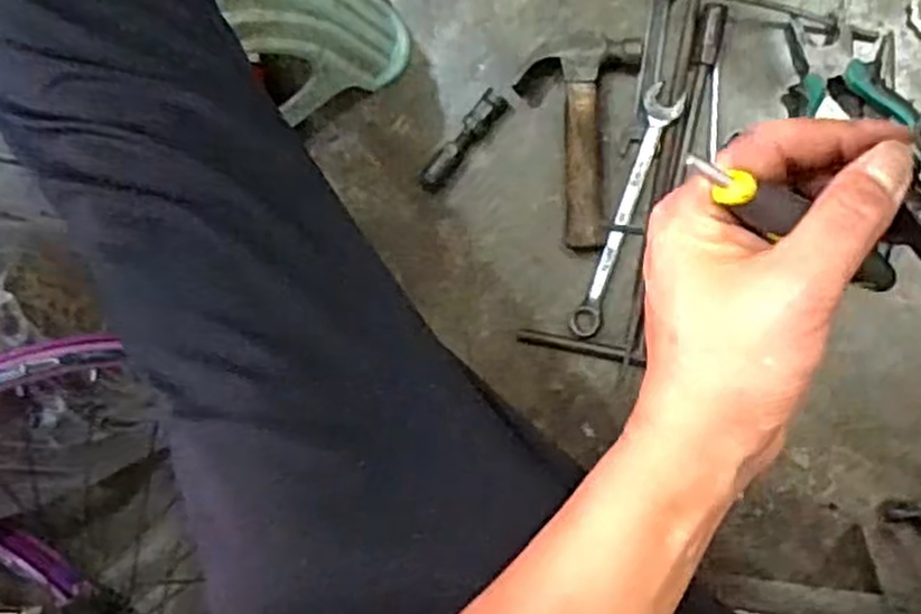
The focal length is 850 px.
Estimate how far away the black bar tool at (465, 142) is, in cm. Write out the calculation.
Edges: (501, 95), (424, 190)
Actual size across the line of sight: about 10.4 cm
Size in the image = sqrt((501 - 424)^2 + (190 - 95)^2) = 122 px
Depth = focal length * actual size / size in the image = 850 * 10.4 / 122 = 72.5 cm
